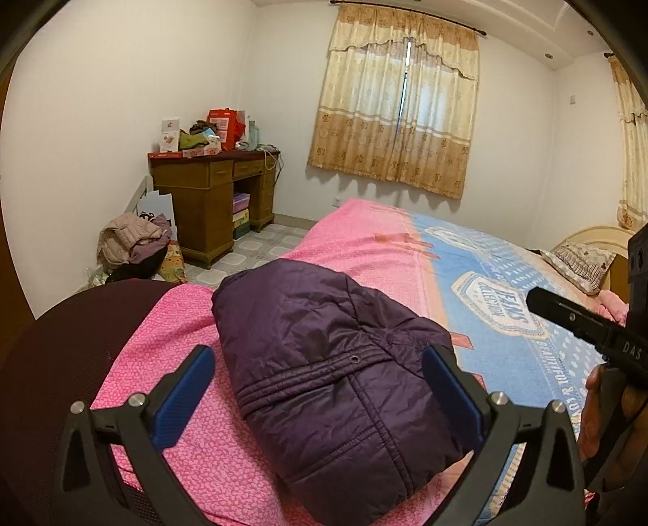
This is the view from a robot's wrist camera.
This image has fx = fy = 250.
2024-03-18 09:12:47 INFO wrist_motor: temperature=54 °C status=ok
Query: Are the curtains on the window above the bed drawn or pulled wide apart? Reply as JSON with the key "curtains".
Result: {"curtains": "drawn, with a narrow gap"}
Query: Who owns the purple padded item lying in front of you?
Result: I can't tell who owns it from a photo.
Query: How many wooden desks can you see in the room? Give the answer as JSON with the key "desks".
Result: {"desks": 1}
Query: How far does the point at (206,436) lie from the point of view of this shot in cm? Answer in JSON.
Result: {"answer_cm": 23}
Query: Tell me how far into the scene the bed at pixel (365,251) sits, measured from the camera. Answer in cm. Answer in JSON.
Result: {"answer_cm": 67}
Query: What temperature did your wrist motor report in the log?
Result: 54 °C
